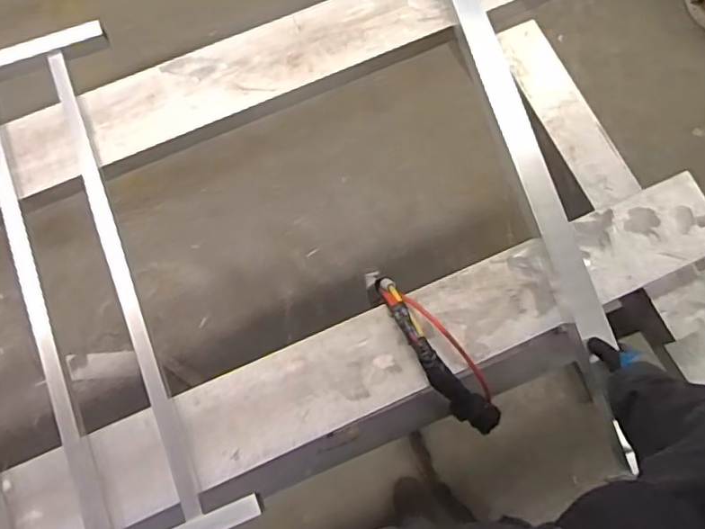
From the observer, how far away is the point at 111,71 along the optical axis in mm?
2200

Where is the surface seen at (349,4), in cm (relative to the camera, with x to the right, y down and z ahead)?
(-0.5, -49.3, 110.5)

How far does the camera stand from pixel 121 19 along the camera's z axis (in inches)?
85.36

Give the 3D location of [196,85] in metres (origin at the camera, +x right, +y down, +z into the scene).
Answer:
(-0.277, -0.319, 1.064)

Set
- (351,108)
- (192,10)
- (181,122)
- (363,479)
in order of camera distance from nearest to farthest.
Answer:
(181,122), (363,479), (351,108), (192,10)

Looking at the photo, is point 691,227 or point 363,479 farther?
point 363,479

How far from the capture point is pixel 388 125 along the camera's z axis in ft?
6.593

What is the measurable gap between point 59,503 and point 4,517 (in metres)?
0.072

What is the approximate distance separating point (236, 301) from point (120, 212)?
44.6cm

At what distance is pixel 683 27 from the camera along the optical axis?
1.858 metres

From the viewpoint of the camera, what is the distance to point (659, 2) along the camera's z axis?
6.614 ft

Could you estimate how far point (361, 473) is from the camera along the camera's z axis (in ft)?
4.987

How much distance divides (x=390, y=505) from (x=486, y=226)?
0.812m

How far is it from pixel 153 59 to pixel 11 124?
1.322 metres

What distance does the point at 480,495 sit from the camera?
149.0cm

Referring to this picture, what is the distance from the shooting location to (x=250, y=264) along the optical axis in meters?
1.695

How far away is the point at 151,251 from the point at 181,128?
738 mm

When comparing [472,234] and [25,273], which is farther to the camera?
[472,234]

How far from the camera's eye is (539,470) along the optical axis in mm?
1499

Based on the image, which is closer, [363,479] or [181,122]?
[181,122]

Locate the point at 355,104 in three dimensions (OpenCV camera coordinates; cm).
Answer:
(1.2, -55.5, 202.8)

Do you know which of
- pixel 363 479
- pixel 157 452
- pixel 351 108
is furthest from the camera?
pixel 351 108

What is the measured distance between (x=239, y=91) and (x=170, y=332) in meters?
0.846
